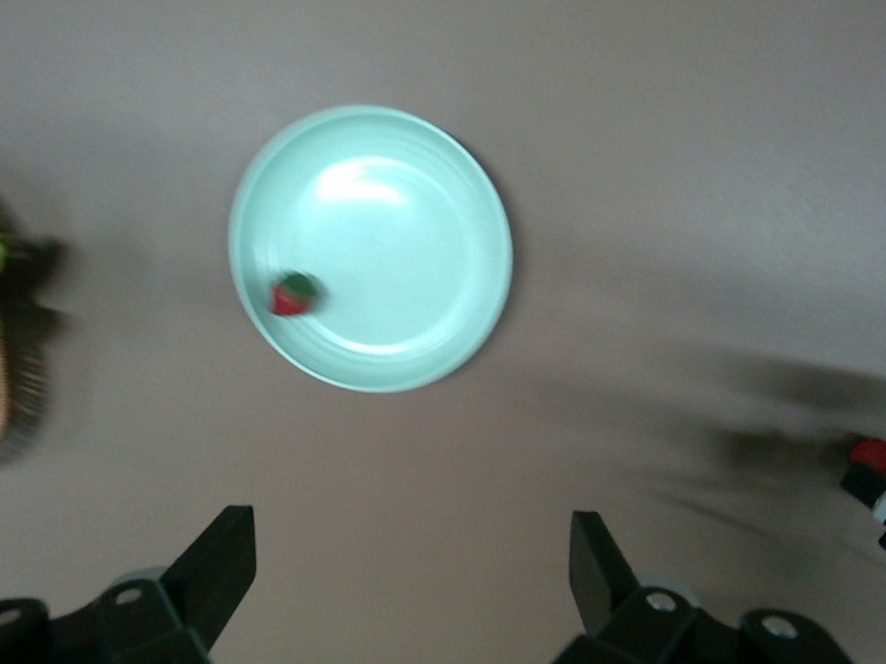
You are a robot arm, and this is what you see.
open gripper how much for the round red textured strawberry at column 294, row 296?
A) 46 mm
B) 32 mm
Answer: B
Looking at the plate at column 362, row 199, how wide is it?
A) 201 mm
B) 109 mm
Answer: A
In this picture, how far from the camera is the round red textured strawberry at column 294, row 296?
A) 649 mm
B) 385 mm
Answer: B
